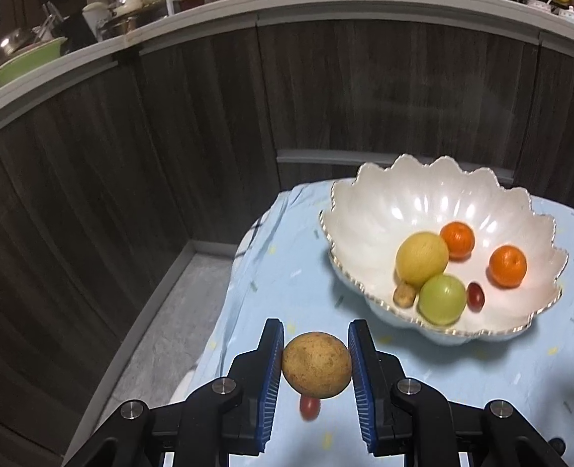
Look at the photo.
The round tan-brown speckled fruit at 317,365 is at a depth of 10 centimetres.
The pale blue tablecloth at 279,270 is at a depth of 36 centimetres.
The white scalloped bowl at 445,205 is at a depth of 39 centimetres.
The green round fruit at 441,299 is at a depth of 25 centimetres.
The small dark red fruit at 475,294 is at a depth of 27 centimetres.
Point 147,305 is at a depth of 89 centimetres.
